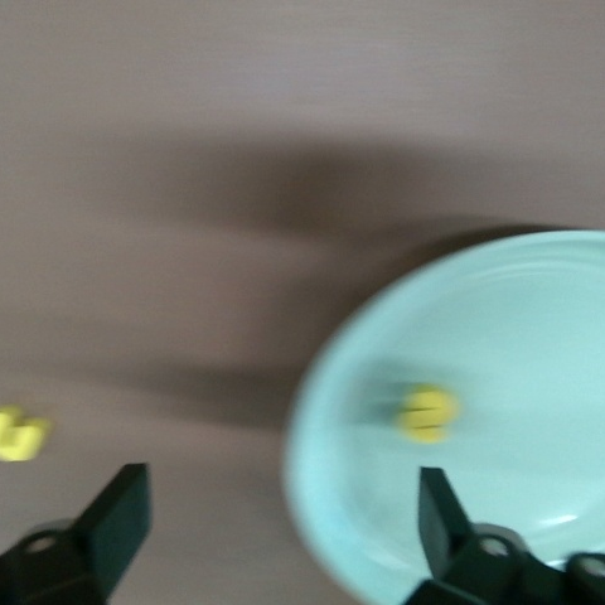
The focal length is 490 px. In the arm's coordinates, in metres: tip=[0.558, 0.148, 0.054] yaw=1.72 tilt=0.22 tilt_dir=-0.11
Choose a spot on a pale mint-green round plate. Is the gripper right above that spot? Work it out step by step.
Pale mint-green round plate: at (570, 316)
Going straight down, the gripper lands at: (298, 422)
Gap right in the image ≈ 0.108 m
Gap up in the image ≈ 0.041 m
Image right, in the arm's axes = (cos(yaw), sin(yaw)) = (cos(1.72), sin(1.72)) = (-0.149, 0.989)
Image up, in the arm's axes = (-sin(yaw), cos(yaw)) = (-0.989, -0.149)
Move = gap right × image right + gap up × image up = 0.108 × (-0.149, 0.989) + 0.041 × (-0.989, -0.149) = (-0.057, 0.101) m
Target = tip + move = (0.558, 0.148) + (-0.057, 0.101) = (0.501, 0.249) m
Length of the move = √((-0.057)² + 0.101²) = 0.116 m
Lined up (within 0.02 m)? 0.116 ≥ 0.02, so no
